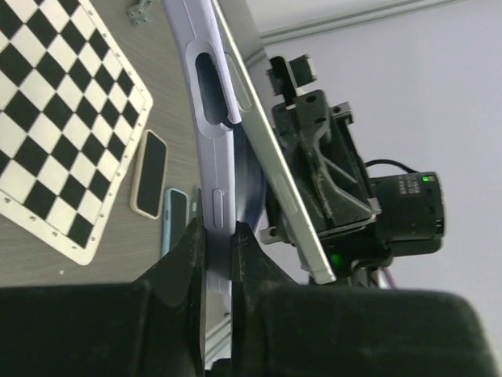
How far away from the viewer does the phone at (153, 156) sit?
Roughly 63.6 centimetres.
